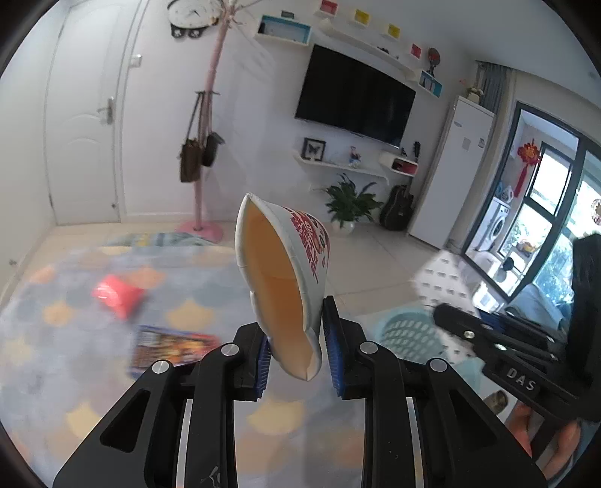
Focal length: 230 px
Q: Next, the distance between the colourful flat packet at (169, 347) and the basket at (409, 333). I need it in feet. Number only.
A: 1.6
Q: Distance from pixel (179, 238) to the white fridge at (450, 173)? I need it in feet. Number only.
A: 8.1
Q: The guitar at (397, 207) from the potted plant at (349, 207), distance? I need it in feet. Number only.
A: 2.8
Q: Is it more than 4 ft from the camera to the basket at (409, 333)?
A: No
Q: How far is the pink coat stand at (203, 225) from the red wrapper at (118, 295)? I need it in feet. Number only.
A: 5.2
